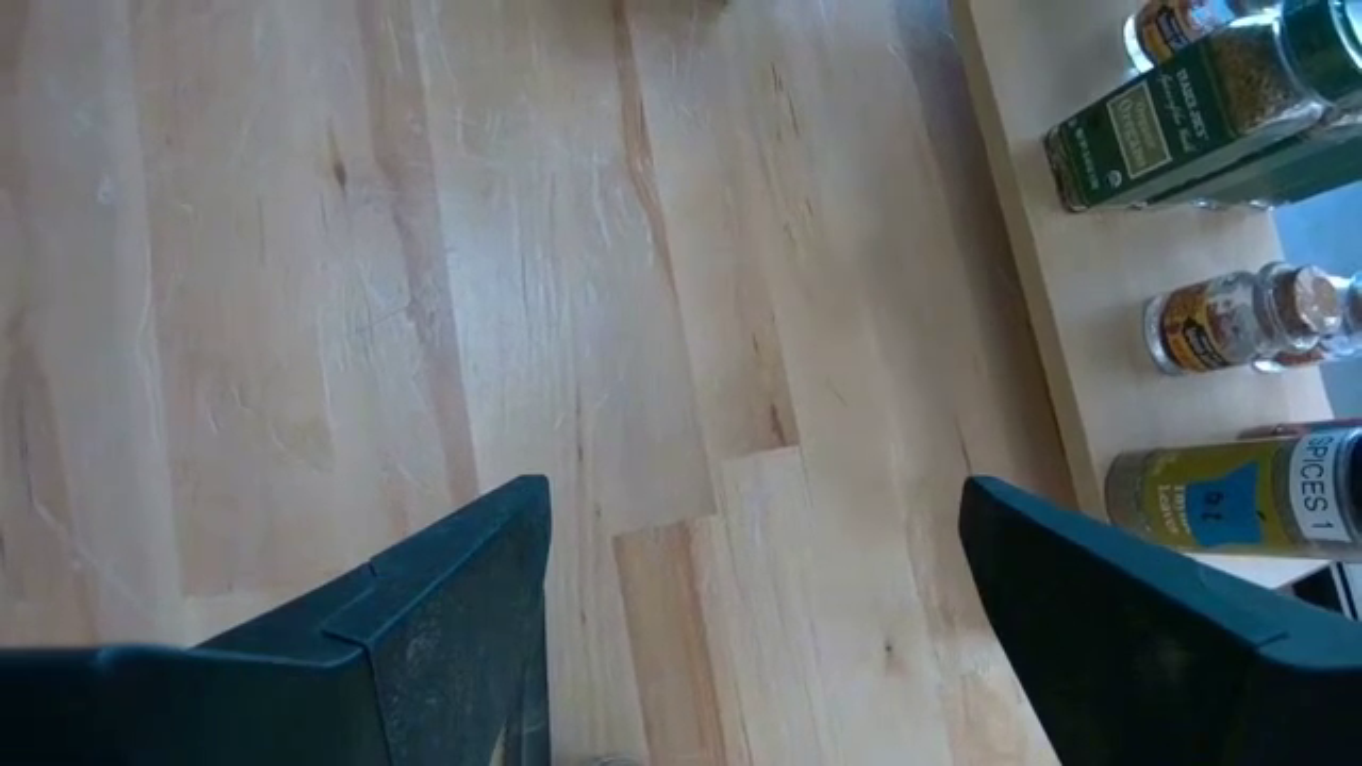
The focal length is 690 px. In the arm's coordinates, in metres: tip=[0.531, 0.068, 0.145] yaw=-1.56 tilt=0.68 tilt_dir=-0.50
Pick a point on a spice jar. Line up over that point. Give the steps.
Spice jar: pixel (1241, 318)
Where the gripper would land: (566, 520)
Offset right in the image ≈ 0.268 m
Offset up in the image ≈ 0.086 m
Image right, in the arm's axes = (cos(yaw), sin(yaw)) = (cos(-1.56), sin(-1.56)) = (0.011, -1.000)
Image up, in the arm's axes = (-sin(yaw), cos(yaw)) = (1.000, 0.011)
Move = offset right × image right + offset up × image up = 0.268 × (0.011, -1.000) + 0.086 × (1.000, 0.011) = (0.089, -0.267) m
Target = tip + move = (0.531, 0.068) + (0.089, -0.267) = (0.620, -0.199) m
Distance to move = √(0.089² + (-0.267)²) = 0.281 m
Lined up already (within 0.02 m)? 0.281 ≥ 0.02, so no
